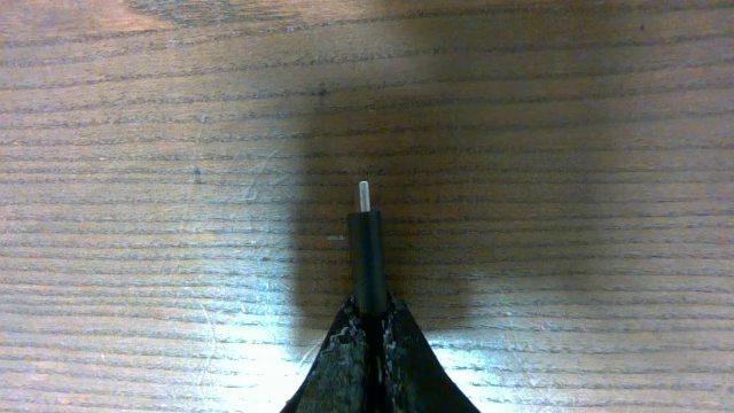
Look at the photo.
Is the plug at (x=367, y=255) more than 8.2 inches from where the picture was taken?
No
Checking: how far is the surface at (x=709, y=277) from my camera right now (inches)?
About 3.4 inches
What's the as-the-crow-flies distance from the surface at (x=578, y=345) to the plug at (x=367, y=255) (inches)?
About 2.3 inches
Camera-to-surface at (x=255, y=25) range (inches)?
About 3.4 inches
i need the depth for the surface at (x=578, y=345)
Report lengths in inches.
About 3.6 inches
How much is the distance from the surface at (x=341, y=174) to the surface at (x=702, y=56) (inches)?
About 3.2 inches
